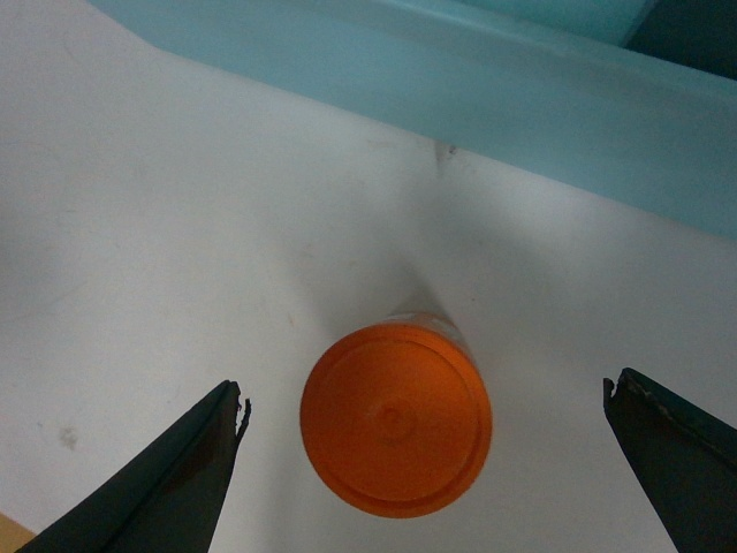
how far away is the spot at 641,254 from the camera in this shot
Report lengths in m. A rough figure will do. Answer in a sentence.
From the viewpoint of this photo, the spot at 641,254 is 0.17 metres away.
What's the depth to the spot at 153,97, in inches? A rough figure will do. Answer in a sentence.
The depth of the spot at 153,97 is 8 inches.
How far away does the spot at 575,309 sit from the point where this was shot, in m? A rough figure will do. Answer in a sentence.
The spot at 575,309 has a depth from the camera of 0.18 metres.
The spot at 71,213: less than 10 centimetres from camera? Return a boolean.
False
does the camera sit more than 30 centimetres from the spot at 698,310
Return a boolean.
False
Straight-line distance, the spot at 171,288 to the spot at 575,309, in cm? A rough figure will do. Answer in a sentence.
The real-world distance between the spot at 171,288 and the spot at 575,309 is approximately 17 centimetres.
